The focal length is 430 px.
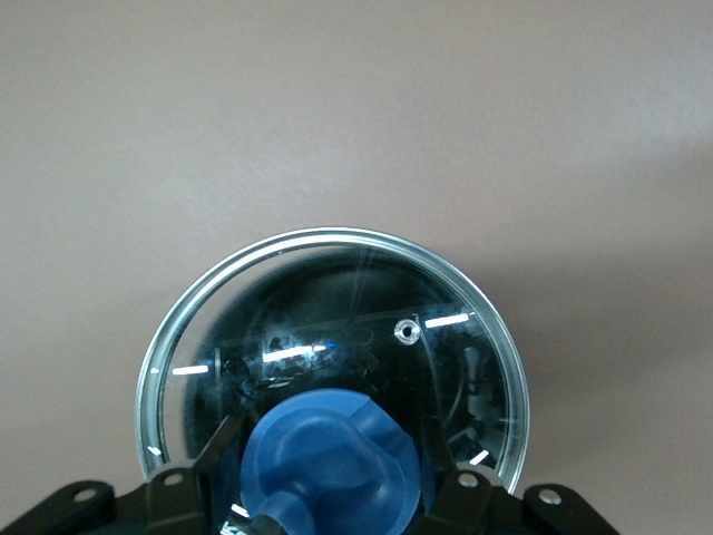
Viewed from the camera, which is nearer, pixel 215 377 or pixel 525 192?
pixel 215 377

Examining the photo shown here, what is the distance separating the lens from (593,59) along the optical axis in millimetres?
286

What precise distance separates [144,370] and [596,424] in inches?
11.74

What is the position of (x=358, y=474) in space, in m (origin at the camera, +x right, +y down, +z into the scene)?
(-0.001, 0.066, 0.141)

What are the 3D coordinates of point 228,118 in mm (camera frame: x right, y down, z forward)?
(-85, -99, 278)

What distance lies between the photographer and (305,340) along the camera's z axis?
18.6cm

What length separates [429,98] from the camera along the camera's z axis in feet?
0.929

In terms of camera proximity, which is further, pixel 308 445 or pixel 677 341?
pixel 677 341

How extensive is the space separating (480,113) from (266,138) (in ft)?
0.466

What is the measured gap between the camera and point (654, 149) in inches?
11.55

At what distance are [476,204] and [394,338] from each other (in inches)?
5.56

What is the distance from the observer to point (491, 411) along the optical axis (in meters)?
0.191

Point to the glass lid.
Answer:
(335, 336)

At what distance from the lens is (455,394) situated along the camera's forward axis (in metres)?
0.190

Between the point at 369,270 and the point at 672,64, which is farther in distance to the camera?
the point at 672,64

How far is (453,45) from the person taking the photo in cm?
28.1

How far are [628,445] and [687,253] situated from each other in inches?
5.65

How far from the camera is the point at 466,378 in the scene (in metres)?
0.191
